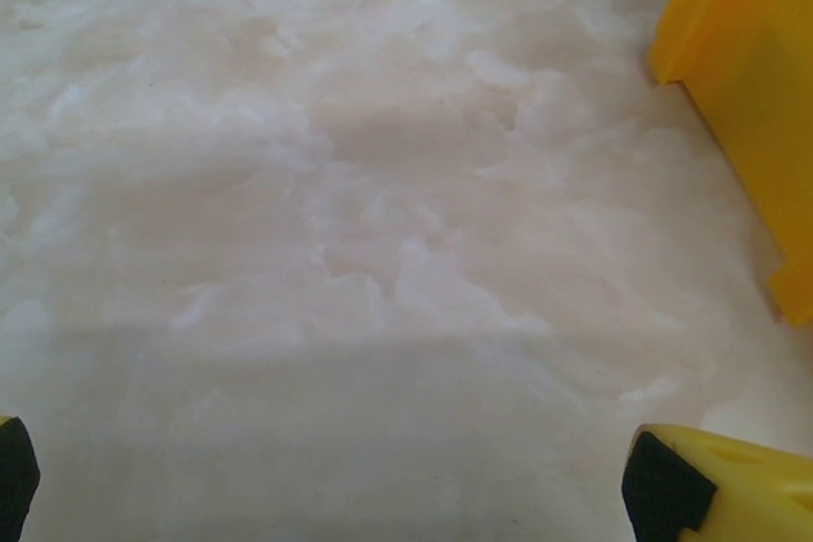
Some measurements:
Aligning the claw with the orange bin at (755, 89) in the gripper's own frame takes 0.121 m right and 0.034 m up.
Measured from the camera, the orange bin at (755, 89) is 0.169 m away.
